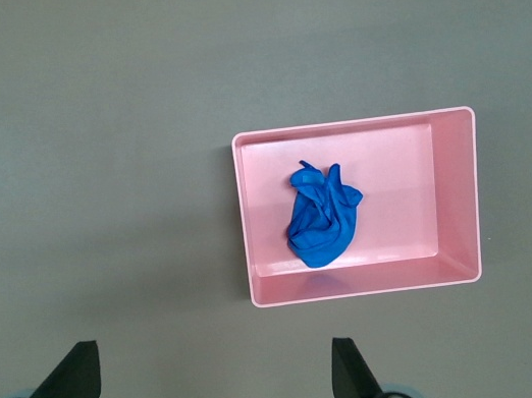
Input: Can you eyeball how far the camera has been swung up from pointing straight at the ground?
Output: 8 degrees
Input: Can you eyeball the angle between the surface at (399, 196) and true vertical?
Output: 89 degrees
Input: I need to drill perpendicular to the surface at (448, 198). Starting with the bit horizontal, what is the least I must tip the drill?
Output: 9 degrees
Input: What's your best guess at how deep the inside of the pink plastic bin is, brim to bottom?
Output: 0.08 meters
